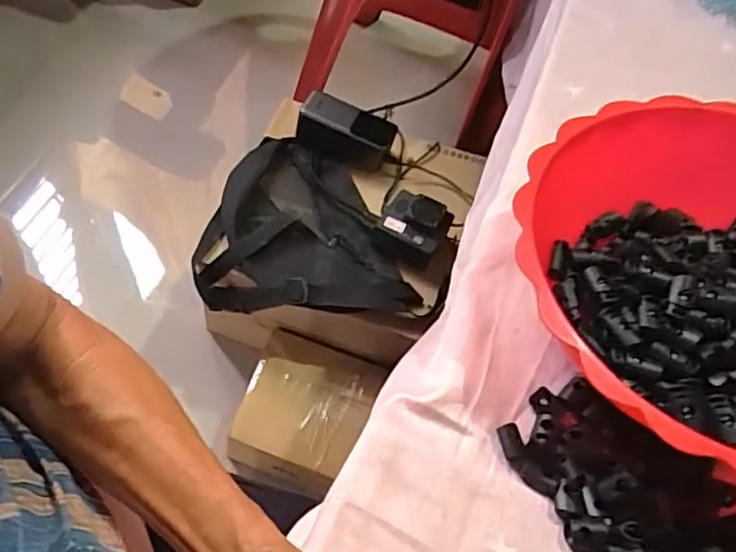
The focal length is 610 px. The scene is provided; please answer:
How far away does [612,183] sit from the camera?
17.95 inches

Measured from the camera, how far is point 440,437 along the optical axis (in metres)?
0.36

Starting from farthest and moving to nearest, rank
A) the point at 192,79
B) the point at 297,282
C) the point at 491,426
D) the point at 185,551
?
the point at 192,79 → the point at 297,282 → the point at 491,426 → the point at 185,551

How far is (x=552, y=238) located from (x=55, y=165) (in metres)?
1.68

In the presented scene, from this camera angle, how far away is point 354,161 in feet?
2.86

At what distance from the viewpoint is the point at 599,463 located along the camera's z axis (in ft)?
1.20

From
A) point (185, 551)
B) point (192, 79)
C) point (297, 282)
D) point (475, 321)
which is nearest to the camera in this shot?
point (185, 551)

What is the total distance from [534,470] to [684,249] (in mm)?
190

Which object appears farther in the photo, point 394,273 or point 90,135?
point 90,135

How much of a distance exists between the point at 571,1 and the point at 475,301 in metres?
0.39

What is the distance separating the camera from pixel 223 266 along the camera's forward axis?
75.2 centimetres

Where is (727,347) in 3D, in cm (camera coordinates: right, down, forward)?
(20.4, 4.2, 38.8)

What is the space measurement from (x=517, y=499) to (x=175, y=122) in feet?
4.93

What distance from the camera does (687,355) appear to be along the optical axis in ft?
1.29

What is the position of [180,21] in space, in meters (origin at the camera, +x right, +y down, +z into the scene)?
(-0.410, -0.552, 1.301)

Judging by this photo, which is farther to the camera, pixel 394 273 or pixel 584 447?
pixel 394 273

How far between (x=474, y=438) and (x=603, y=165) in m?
0.21

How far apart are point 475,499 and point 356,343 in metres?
0.46

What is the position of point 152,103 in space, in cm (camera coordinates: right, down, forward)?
(-57.4, -45.5, 156.8)

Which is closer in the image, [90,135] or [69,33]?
[69,33]

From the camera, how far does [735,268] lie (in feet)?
1.50

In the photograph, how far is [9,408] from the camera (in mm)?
325

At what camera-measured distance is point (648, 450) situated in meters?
0.38
